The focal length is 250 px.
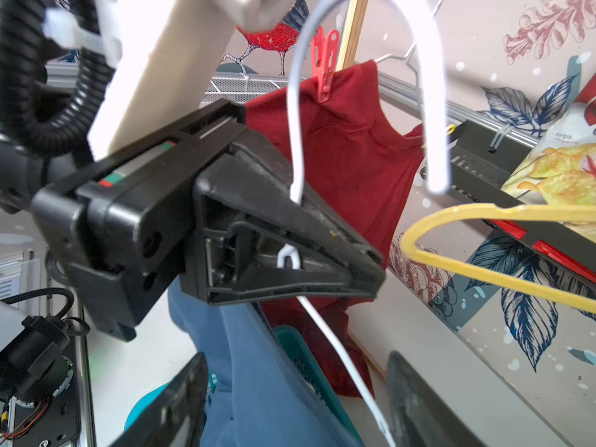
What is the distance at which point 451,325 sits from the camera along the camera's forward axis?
67.5 cm

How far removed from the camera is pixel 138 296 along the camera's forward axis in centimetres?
8.3

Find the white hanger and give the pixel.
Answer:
(294, 128)

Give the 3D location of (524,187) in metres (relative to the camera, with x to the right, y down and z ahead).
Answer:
(0.337, -0.051, 0.377)

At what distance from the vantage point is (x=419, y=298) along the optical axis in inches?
28.59

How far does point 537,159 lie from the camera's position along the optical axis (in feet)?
1.26

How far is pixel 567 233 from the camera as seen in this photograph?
0.34 meters

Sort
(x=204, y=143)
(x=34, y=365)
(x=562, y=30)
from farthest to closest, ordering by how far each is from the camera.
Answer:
(x=562, y=30), (x=34, y=365), (x=204, y=143)

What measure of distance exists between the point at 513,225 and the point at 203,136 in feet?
1.56

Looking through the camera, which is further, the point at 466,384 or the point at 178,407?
the point at 466,384

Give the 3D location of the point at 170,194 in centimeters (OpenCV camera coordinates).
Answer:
(-3.7, -0.8, 7.1)

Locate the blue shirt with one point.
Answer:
[246, 368]

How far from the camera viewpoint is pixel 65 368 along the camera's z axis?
0.41 m

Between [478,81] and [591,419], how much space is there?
0.66 metres

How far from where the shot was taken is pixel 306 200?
0.11 meters

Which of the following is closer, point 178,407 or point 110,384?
point 178,407

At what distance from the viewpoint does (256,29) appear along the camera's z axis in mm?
75

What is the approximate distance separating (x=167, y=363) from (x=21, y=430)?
0.19 m

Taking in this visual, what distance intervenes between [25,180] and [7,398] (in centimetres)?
41.1
